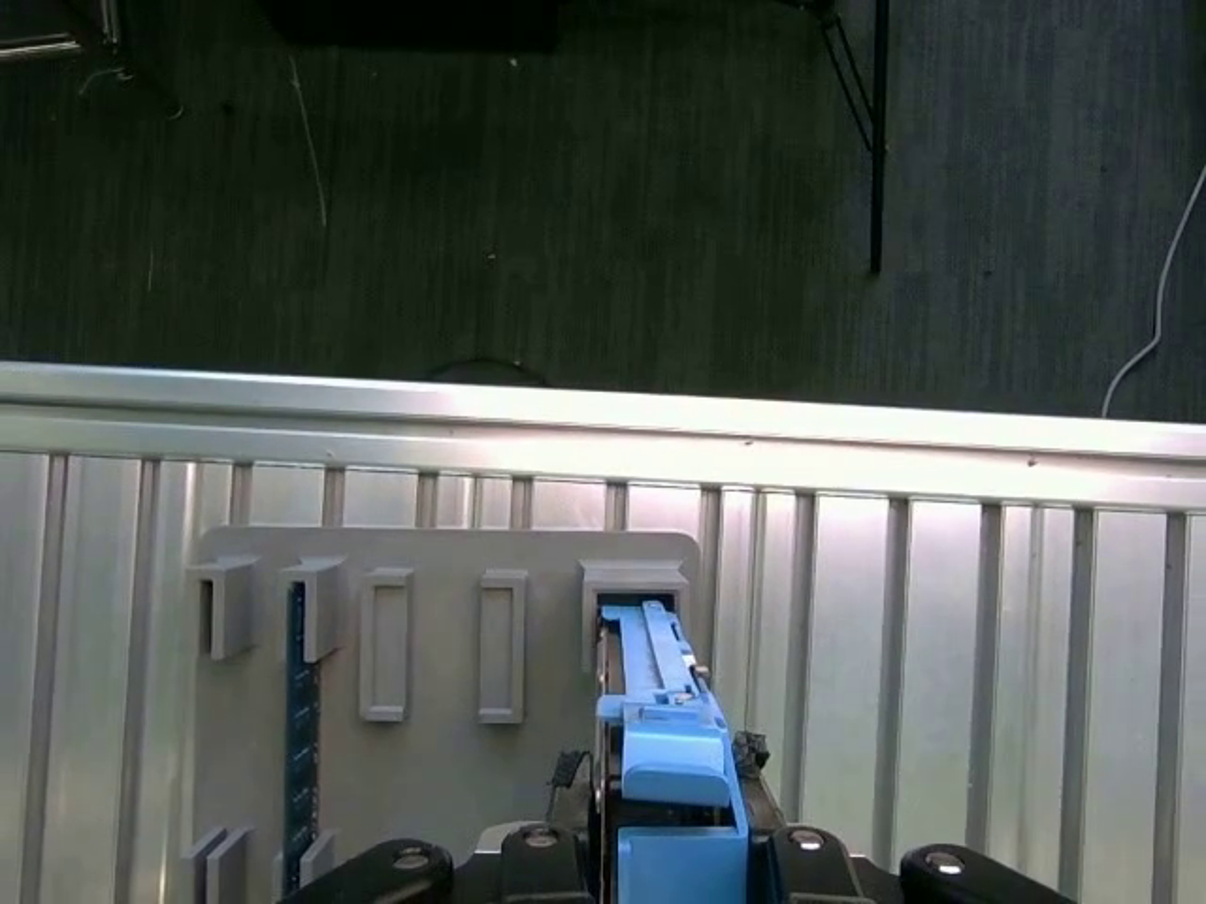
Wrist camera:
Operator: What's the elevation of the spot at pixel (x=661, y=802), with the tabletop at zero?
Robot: Relative to the tabletop, the height of the spot at pixel (x=661, y=802) is 7.3 inches.
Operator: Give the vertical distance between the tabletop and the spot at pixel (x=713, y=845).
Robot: Measured up from the tabletop, the spot at pixel (x=713, y=845) is at 7.6 inches.
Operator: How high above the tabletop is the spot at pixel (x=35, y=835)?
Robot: The spot at pixel (x=35, y=835) is 0.0 inches above the tabletop.
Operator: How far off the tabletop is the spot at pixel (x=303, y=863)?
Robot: Measured up from the tabletop, the spot at pixel (x=303, y=863) is at 1.1 inches.
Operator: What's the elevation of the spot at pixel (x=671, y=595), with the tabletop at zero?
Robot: Measured up from the tabletop, the spot at pixel (x=671, y=595) is at 1.4 inches.
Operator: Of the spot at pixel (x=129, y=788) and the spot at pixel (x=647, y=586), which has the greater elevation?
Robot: The one that's higher is the spot at pixel (x=647, y=586).
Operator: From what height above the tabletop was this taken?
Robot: The camera is 12.3 inches above the tabletop.
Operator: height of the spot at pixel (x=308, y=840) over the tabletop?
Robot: Measured up from the tabletop, the spot at pixel (x=308, y=840) is at 0.6 inches.
